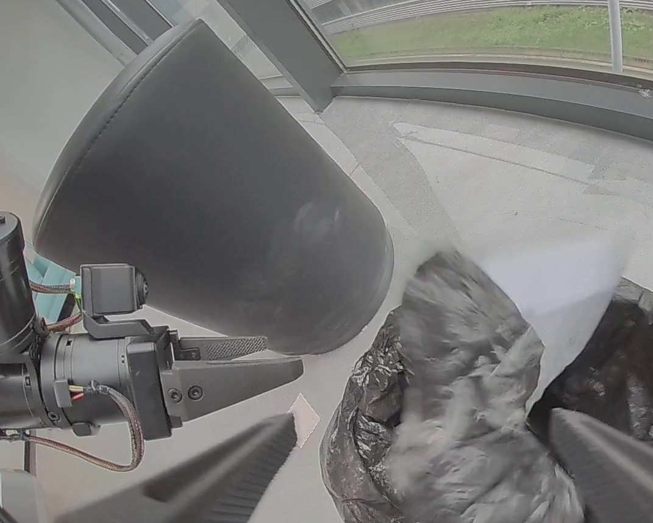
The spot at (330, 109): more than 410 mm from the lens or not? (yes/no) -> Yes.
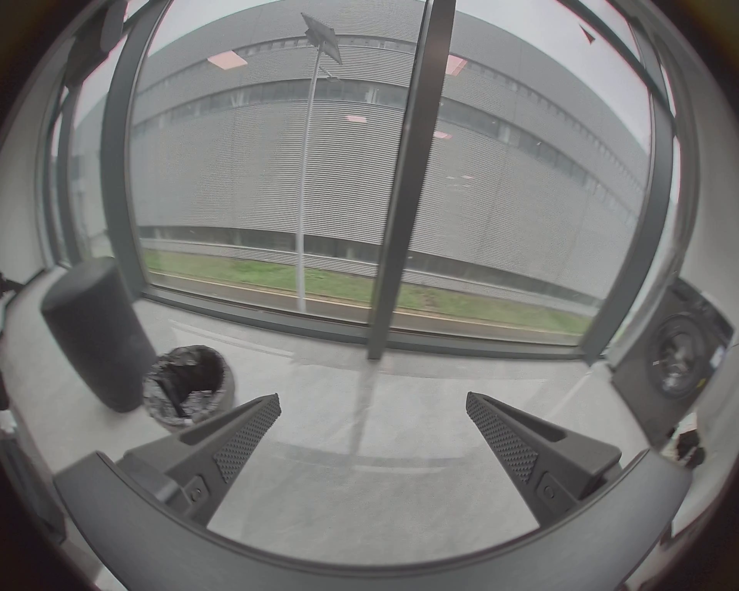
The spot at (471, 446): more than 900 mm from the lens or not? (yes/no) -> No.
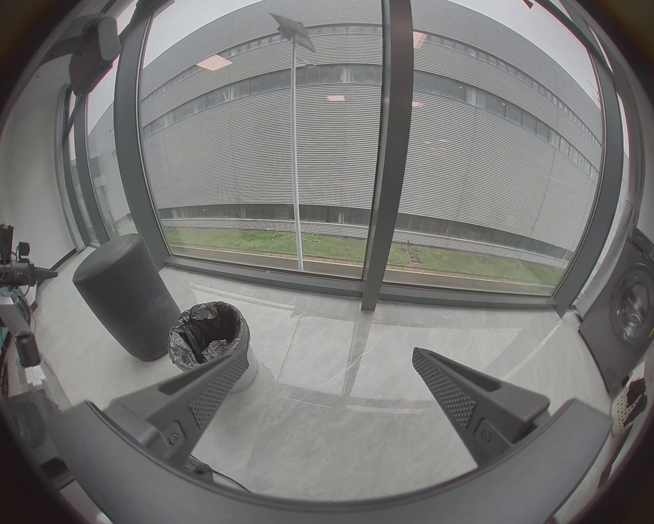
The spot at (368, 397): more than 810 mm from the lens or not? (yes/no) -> No.
